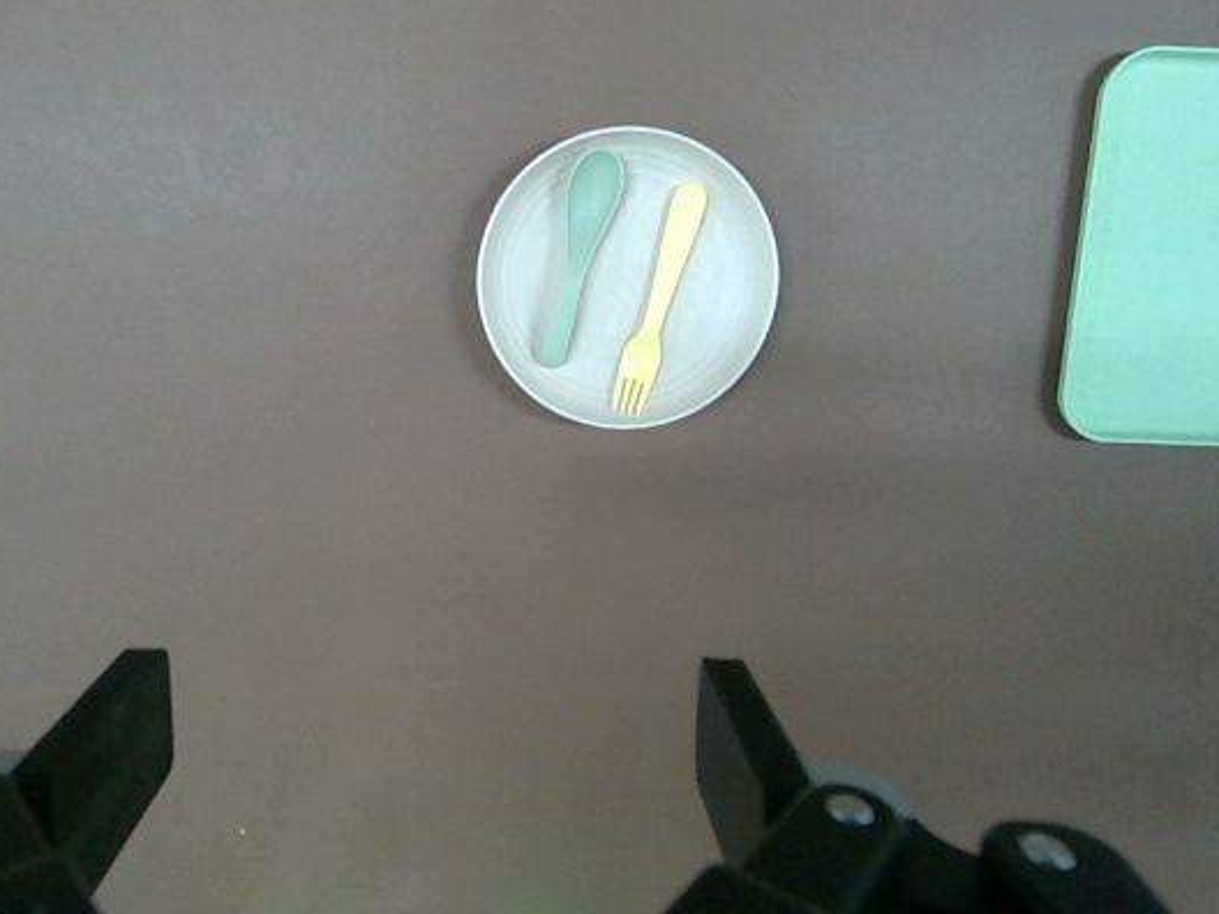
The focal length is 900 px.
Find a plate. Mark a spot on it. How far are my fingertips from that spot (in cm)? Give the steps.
Where the fingertips would meet: pixel (435, 708), depth ≈ 16.4 cm
Plate: pixel (730, 326), depth ≈ 60.8 cm
Ahead = object depth - fingertip depth = 60.8 - 16.4 = 44.4 cm
Right of the fingertips ≈ 17.2 cm
Down from the fingertips ≈ -9.2 cm
Distance = sqrt(ahead^2 + right^2 + down^2) = sqrt(44.4^2 + 17.2^2 + (-9.2)^2) = 48.5 cm
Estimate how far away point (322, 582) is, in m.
0.643
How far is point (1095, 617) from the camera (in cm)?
64.7
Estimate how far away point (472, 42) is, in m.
0.592
